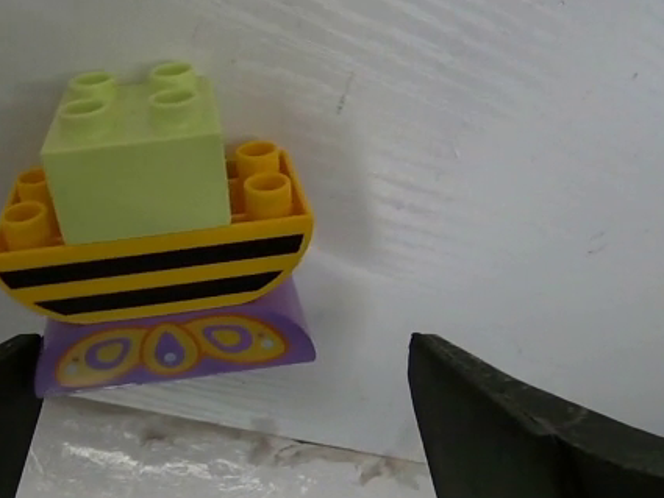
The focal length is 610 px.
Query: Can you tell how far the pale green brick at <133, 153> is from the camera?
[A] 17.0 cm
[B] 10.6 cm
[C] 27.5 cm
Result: B
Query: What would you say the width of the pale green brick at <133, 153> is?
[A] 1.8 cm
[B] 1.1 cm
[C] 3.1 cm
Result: C
